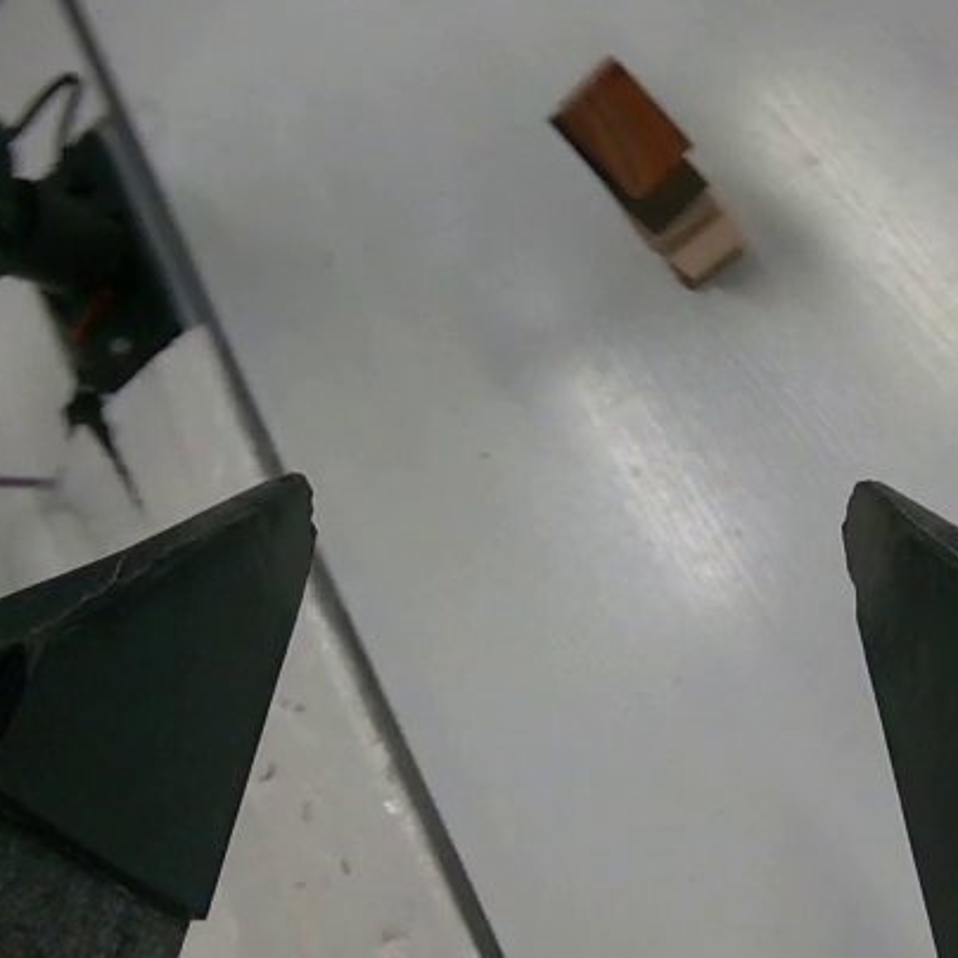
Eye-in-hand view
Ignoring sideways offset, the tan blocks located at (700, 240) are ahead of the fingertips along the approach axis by 0.213 m.
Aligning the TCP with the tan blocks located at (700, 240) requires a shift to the right.
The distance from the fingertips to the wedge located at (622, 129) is 0.219 m.
